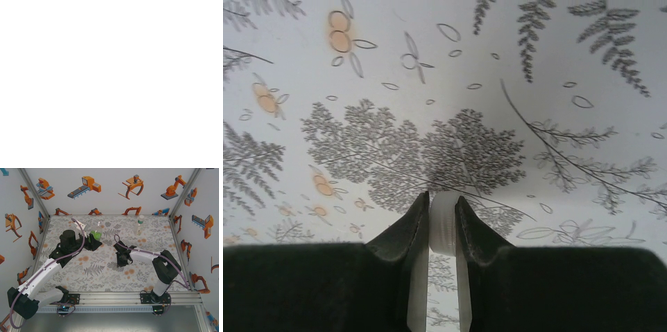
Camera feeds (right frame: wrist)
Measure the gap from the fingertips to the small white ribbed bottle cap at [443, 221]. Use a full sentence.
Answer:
The distance separating the small white ribbed bottle cap at [443, 221] from the fingertips is 0.7 inches.
